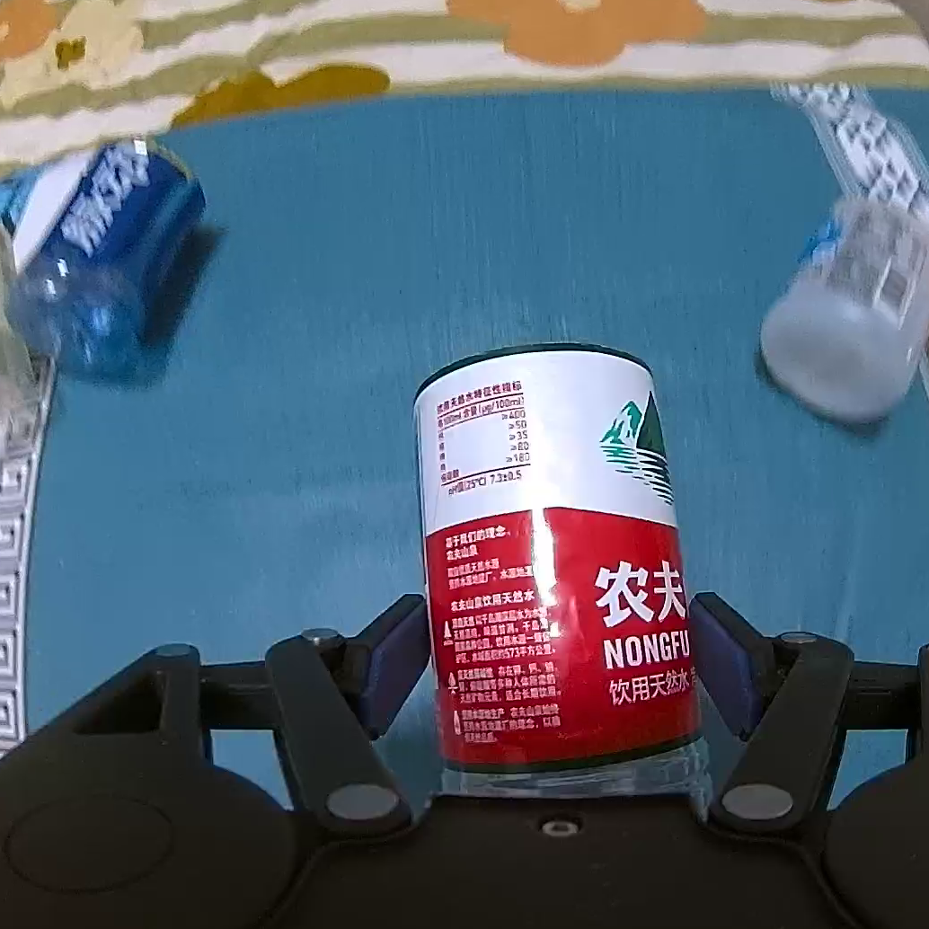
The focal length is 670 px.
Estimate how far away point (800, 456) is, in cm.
24.3
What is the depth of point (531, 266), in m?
0.264
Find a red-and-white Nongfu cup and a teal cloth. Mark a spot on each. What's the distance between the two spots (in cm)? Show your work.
Red-and-white Nongfu cup: pixel (552, 580), depth ~ 12.2 cm
Teal cloth: pixel (485, 266), depth ~ 26.3 cm
Gap in the image plane ~ 10.4 cm
Depth gap = 26.3 - 12.2 = 14.1 cm
Straight-line distance = sqrt(gap in the image plane**2 + depth gap**2) = sqrt(10.4**2 + 14.1**2) = 17.5 cm
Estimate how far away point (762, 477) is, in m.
0.239
